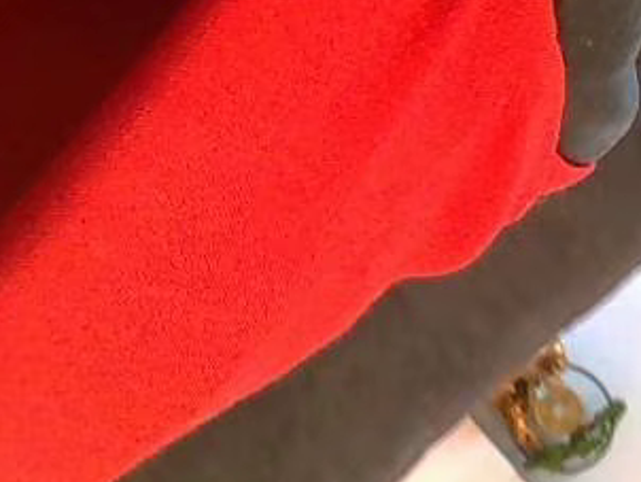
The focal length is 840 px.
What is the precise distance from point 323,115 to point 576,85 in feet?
0.088

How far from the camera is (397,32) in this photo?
0.056m

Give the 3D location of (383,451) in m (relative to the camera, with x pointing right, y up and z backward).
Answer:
(0.041, -0.136, -0.555)

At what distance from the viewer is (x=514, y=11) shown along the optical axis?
5.8 centimetres

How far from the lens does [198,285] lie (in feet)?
0.201

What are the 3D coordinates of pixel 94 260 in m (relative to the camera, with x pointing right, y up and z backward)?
(-0.015, -0.001, -0.057)

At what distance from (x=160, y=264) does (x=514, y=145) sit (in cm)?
3.4

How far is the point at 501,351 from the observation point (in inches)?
22.00

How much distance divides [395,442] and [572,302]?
0.496 feet

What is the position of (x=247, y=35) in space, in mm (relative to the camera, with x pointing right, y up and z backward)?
(-5, 13, -53)

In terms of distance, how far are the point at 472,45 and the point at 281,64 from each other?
15 millimetres

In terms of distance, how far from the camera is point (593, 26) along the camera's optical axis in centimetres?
6.3

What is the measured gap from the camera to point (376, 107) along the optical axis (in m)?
0.059

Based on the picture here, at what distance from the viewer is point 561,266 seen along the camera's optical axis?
0.546 m

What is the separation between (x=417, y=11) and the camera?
55 millimetres

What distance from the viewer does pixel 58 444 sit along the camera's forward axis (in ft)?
0.220
